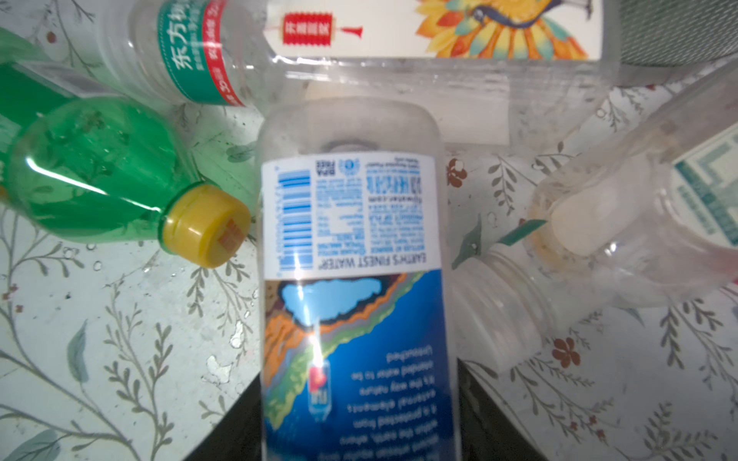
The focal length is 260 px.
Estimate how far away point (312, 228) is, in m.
0.062
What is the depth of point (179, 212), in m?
0.098
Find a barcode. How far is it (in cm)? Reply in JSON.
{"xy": [293, 189], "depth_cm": 6.3}
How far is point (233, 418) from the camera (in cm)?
6.5
